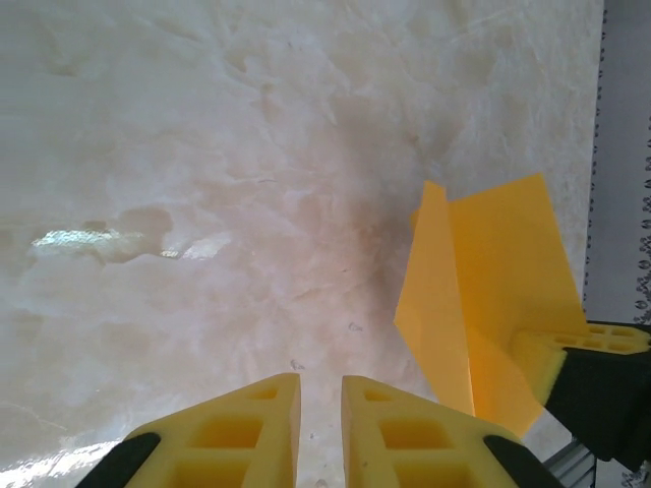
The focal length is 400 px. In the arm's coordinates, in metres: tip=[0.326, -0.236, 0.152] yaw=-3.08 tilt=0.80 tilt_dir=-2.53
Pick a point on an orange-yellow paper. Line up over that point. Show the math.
Orange-yellow paper: at (512, 284)
Going straight down, the gripper lands at: (139, 300)
Offset right in the picture ≈ 0.163 m
Offset up in the picture ≈ 0.005 m
Picture right, in the arm's axes = (cos(yaw), sin(yaw)) = (cos(-3.08), sin(-3.08)) = (-0.998, -0.062)
Picture up, in the arm's axes = (-sin(yaw), cos(yaw)) = (0.062, -0.998)
Move = offset right * picture right + offset up * picture up = 0.163 * (-0.998, -0.062) + 0.005 * (0.062, -0.998) = (-0.162, -0.015) m
Goal = tip + move = (0.326, -0.236) + (-0.162, -0.015) = (0.164, -0.251) m
Distance to move = sqrt((-0.162)^2 + (-0.015)^2) = 0.163 m
Lined up to begin with (within 0.02 m)? 0.163 >= 0.02, so no
